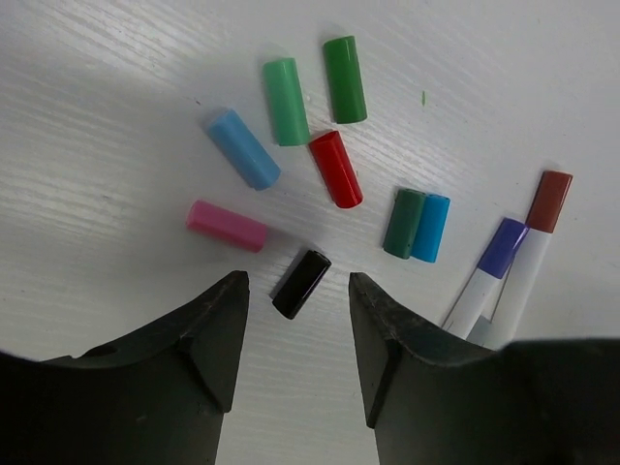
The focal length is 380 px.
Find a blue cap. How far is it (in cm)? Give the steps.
Position in the image: (227, 131)
Opposite edges: (218, 118), (271, 185)
Size in pixels = √((271 - 218)² + (185 - 118)²) = 85 px
Physical size ≈ 3.0 cm
Depth = focal length · physical size / size in pixels = 380 · 3.0 / 85 = 13.4 cm
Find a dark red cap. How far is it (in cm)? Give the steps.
Position in the image: (554, 184)
Opposite edges: (538, 229), (559, 172)
Size in pixels = √((559 - 538)² + (229 - 172)²) = 61 px
Physical size ≈ 3.0 cm
Depth = focal length · physical size / size in pixels = 380 · 3.0 / 61 = 18.7 cm
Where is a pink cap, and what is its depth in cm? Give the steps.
Position in the image: (209, 220)
Opposite edges: (189, 212), (265, 241)
Size in pixels = √((265 - 189)² + (241 - 212)²) = 81 px
Physical size ≈ 3.1 cm
Depth = focal length · physical size / size in pixels = 380 · 3.1 / 81 = 14.5 cm
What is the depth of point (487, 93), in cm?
16.5
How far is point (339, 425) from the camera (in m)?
0.21
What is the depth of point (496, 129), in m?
0.17
